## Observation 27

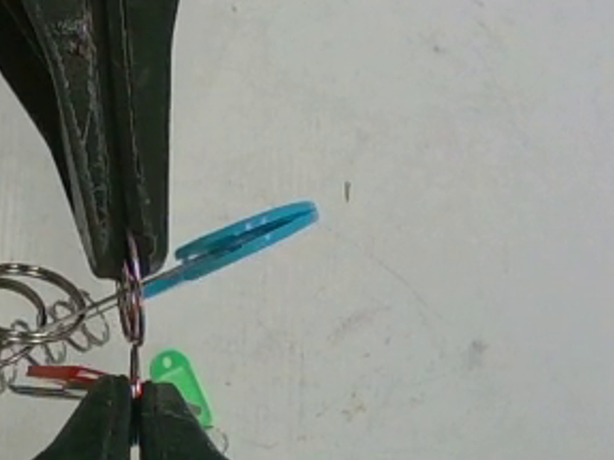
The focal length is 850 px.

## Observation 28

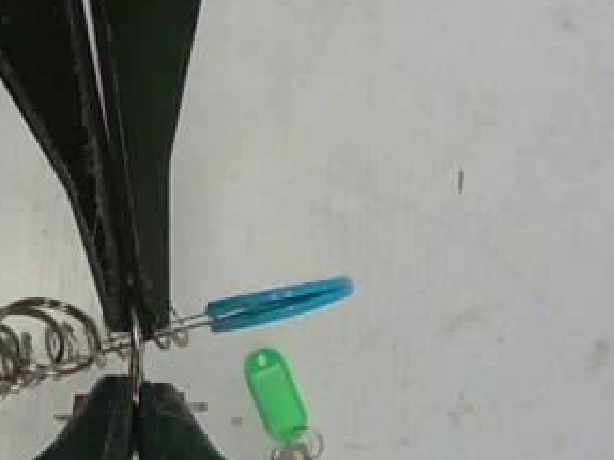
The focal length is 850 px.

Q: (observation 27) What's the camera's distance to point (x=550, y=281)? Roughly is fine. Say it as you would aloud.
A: twenty-three inches
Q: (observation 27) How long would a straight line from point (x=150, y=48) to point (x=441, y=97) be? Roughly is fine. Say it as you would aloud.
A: eighteen inches
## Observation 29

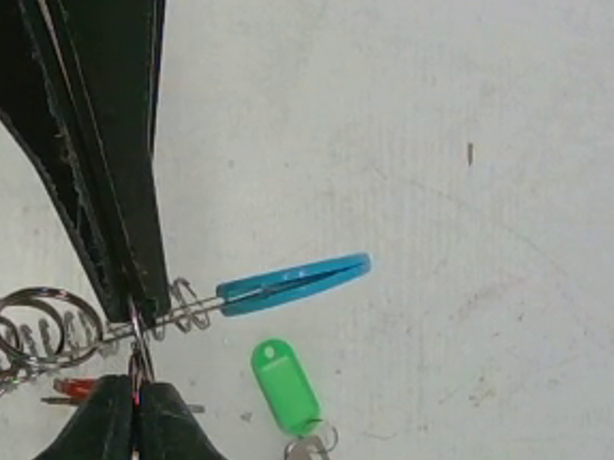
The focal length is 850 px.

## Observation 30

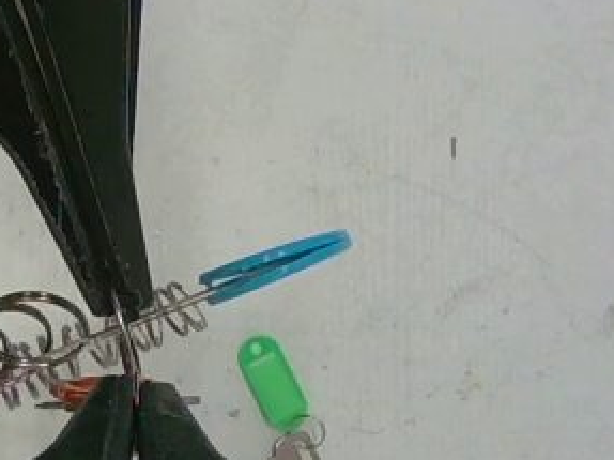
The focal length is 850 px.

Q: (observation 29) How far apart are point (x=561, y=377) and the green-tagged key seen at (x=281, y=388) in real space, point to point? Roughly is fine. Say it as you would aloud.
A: six inches
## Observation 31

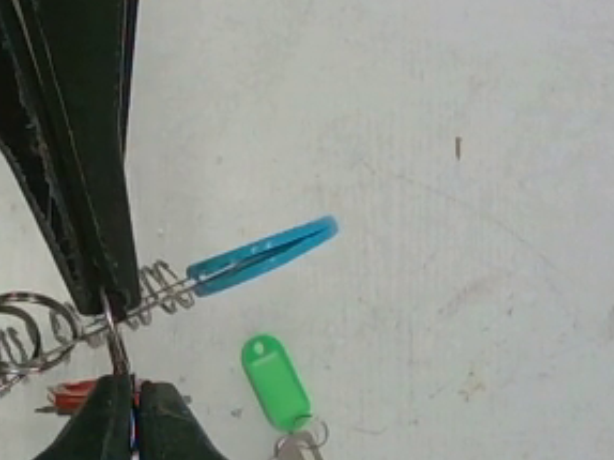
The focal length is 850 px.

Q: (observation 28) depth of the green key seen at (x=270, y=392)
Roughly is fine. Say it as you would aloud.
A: seventeen inches
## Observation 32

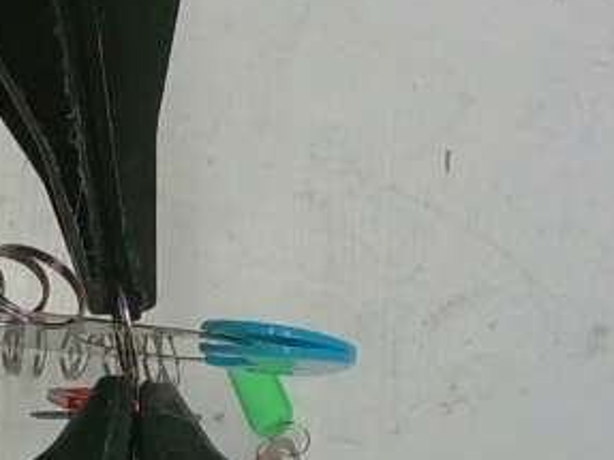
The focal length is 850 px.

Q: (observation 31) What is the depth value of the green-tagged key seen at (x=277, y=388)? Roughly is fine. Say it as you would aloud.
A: sixteen inches
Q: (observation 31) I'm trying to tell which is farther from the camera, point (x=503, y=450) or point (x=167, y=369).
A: point (x=503, y=450)
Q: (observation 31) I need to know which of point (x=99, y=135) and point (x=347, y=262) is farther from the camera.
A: point (x=347, y=262)
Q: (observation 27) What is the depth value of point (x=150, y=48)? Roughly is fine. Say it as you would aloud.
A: five inches
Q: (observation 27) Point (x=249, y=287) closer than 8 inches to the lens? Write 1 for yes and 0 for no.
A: 0
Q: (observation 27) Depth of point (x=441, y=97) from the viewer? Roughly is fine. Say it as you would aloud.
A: twenty-two inches
